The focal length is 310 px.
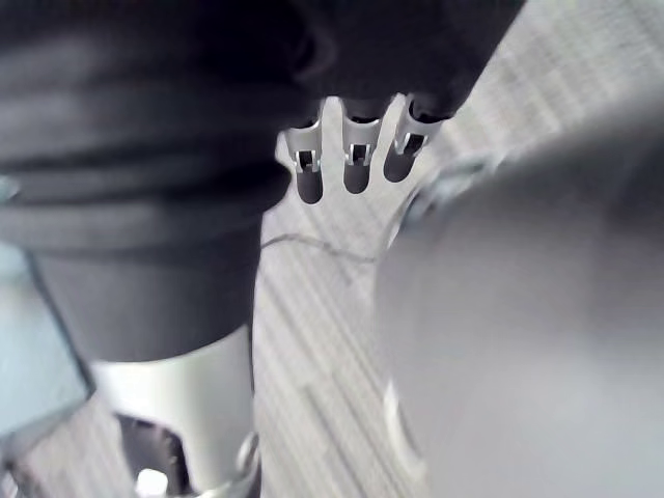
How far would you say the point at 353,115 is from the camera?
0.444ft

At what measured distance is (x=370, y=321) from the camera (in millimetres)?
628

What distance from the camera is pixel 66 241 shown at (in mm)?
67

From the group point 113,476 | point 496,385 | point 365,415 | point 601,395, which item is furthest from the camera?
point 113,476

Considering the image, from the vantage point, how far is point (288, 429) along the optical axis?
704 mm

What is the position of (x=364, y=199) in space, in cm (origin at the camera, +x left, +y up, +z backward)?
(-8.5, 12.0, -61.8)

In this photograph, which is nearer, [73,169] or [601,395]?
[73,169]

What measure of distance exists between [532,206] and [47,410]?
1.109 metres

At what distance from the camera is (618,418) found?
3.75 inches

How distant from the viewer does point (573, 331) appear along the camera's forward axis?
0.380 feet

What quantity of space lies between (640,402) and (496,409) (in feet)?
0.164

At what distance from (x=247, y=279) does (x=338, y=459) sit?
2.356 feet

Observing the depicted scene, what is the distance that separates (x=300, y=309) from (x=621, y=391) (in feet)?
1.976

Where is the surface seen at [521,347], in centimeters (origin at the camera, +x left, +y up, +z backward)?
(-8.3, -3.6, -12.9)

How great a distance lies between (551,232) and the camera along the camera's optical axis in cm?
14.4

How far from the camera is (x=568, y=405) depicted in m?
0.109

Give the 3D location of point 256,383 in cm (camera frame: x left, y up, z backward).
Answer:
(15.1, -28.6, -72.5)

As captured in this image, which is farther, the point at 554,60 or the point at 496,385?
the point at 554,60

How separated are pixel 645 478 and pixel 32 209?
6.94 inches

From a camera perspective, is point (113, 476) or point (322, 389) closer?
point (322, 389)

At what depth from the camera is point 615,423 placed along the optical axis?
96 millimetres

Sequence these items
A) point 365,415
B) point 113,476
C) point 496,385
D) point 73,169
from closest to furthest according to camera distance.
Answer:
1. point 73,169
2. point 496,385
3. point 365,415
4. point 113,476

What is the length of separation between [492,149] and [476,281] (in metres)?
0.478
